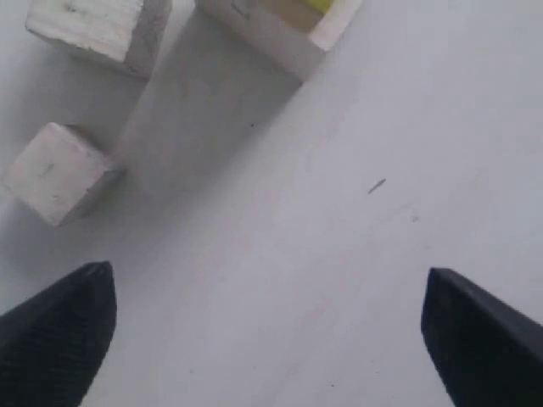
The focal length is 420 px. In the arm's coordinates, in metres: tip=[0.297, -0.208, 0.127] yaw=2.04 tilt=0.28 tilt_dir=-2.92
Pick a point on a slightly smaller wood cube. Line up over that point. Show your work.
Slightly smaller wood cube: at (61, 174)
Spot straight below the gripper: (256, 215)
Error right in the picture ≈ -0.103 m
Error up in the picture ≈ 0.027 m
Picture right, in the arm's axes = (cos(yaw), sin(yaw)) = (cos(2.04), sin(2.04)) = (-0.452, 0.892)
Picture up, in the arm's axes = (-sin(yaw), cos(yaw)) = (-0.892, -0.452)
Move = error right × picture right + error up × picture up = -0.103 × (-0.452, 0.892) + 0.027 × (-0.892, -0.452) = (0.022, -0.104) m
New position = tip + move = (0.297, -0.208) + (0.022, -0.104) = (0.319, -0.312) m
Distance to move = √(0.022² + (-0.104)²) = 0.106 m
Already lined up (within 0.02 m)? 0.106 ≥ 0.02, so no
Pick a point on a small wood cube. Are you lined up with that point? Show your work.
Small wood cube: at (117, 33)
Spot straight below the gripper: (256, 215)
Error right in the picture ≈ -0.070 m
Error up in the picture ≈ 0.096 m
Picture right, in the arm's axes = (cos(yaw), sin(yaw)) = (cos(2.04), sin(2.04)) = (-0.452, 0.892)
Picture up, in the arm's axes = (-sin(yaw), cos(yaw)) = (-0.892, -0.452)
Move = error right × picture right + error up × picture up = -0.070 × (-0.452, 0.892) + 0.096 × (-0.892, -0.452) = (-0.054, -0.106) m
New position = tip + move = (0.297, -0.208) + (-0.054, -0.106) = (0.243, -0.314) m
Distance to move = √((-0.054)² + (-0.106)²) = 0.119 m
Lined up (within 0.02 m)? 0.119 ≥ 0.02, so no
